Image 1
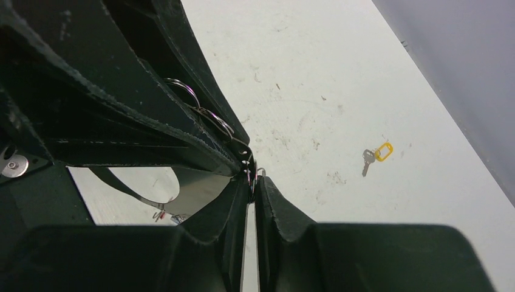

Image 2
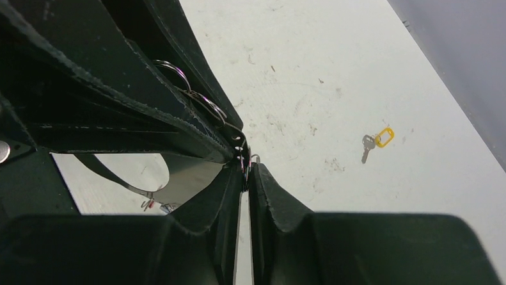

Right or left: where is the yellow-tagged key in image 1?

right

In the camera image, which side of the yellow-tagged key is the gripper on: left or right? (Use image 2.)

left

